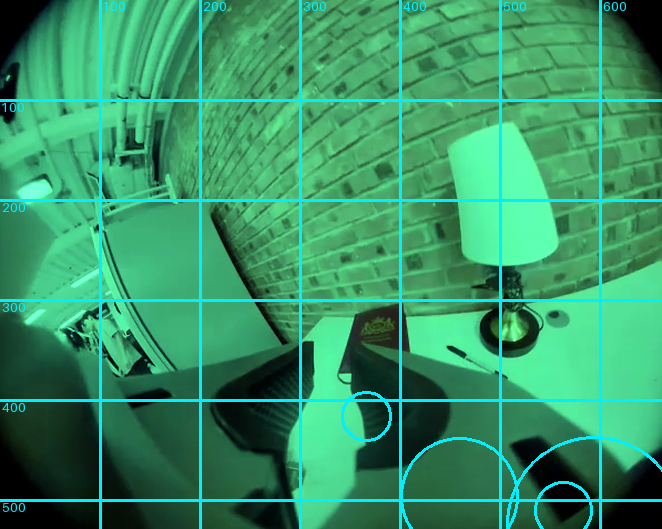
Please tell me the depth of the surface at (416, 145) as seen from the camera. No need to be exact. Approximately 28 centimeters.
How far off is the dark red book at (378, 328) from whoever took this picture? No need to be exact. Approximately 41 centimeters.
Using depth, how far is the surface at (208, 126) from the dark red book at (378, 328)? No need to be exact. Approximately 112 centimeters.
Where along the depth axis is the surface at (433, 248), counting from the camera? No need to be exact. Approximately 36 centimeters.
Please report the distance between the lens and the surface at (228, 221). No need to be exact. Approximately 77 centimeters.
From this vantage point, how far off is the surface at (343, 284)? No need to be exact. Approximately 55 centimeters.
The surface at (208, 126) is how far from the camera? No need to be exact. Approximately 56 centimeters.
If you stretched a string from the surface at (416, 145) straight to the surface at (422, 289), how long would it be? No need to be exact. Approximately 35 centimeters.
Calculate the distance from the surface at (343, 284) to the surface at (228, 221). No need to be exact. Approximately 69 centimeters.
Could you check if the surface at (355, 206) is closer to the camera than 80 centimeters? Yes.
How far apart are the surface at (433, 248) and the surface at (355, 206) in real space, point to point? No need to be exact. Approximately 22 centimeters.
